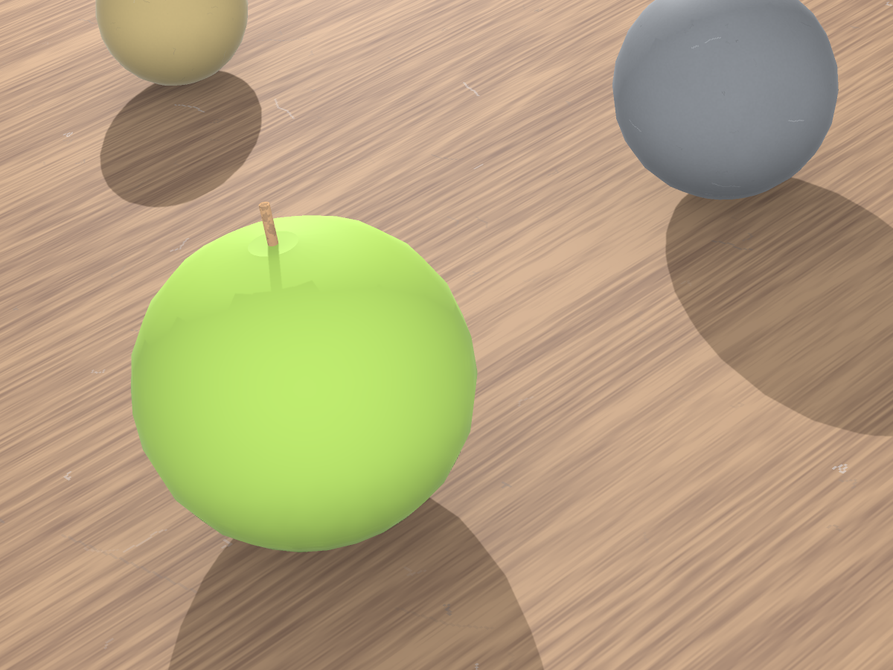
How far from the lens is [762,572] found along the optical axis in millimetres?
423

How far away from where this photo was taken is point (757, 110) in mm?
533

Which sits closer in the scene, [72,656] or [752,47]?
[72,656]

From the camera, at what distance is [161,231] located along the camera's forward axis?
24.24 inches

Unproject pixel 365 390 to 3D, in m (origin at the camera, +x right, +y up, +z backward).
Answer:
(-0.018, -0.012, -0.413)

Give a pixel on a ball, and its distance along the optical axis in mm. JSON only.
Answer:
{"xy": [725, 93], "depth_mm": 532}

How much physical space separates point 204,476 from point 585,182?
0.717 ft

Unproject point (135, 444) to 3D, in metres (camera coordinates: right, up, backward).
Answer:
(-0.084, -0.029, -0.509)

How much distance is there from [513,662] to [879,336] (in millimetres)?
150

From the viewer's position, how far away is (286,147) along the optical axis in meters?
0.656

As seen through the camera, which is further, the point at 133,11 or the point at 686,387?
the point at 133,11

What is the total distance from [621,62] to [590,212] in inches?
1.97

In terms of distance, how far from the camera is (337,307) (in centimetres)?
41.5

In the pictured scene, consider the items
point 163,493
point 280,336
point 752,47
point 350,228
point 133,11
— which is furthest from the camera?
point 133,11

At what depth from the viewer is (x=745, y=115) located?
0.533m

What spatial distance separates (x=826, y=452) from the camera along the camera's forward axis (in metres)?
0.458

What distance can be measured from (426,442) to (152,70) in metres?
0.315

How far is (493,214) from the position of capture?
59.0 cm
